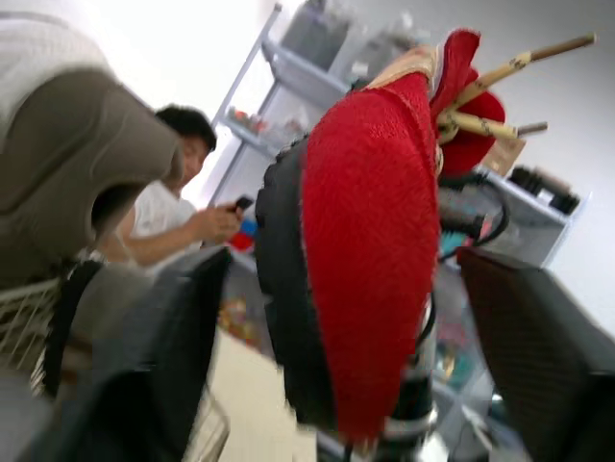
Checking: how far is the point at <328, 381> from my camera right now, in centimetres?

~7.8 cm

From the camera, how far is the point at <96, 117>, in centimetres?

~19.5 cm

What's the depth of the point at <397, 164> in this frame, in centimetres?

~8.2 cm

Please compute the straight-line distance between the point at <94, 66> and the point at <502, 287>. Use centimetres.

~21.7 cm

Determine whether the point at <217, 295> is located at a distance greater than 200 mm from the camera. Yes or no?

no

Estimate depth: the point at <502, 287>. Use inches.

~3.2 in

